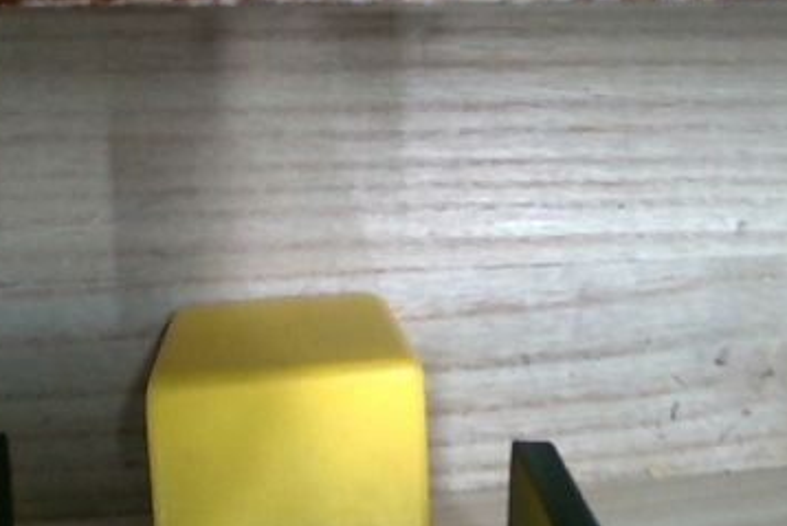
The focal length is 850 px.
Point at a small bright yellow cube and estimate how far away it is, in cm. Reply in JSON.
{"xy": [286, 401], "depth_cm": 15.2}
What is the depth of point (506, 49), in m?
0.196
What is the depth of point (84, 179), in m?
0.193
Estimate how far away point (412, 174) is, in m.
0.197
